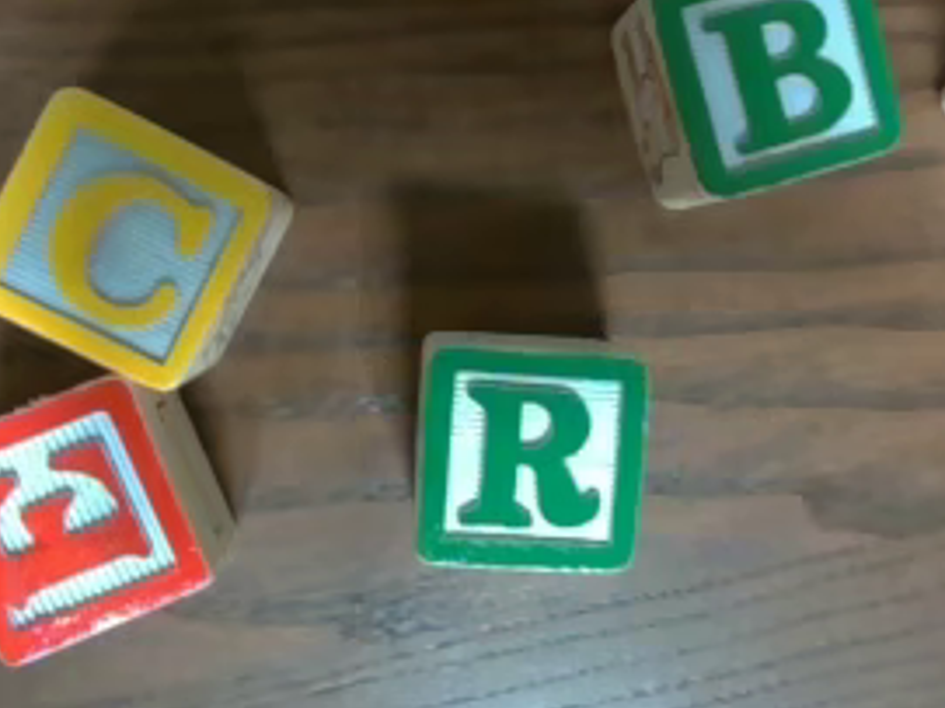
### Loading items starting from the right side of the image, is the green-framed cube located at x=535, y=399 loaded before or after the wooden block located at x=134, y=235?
before

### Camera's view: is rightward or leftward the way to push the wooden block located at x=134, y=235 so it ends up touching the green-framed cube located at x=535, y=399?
rightward

